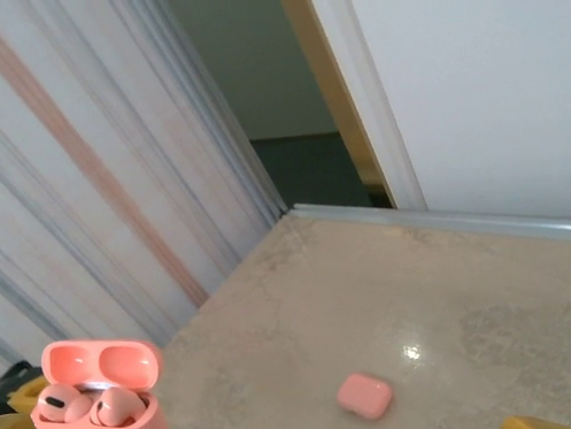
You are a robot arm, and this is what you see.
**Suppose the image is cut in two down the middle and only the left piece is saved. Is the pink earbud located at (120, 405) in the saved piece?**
Yes.

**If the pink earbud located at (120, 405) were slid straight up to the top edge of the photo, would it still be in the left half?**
Yes.

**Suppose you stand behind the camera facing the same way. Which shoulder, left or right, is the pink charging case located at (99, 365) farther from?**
Right.

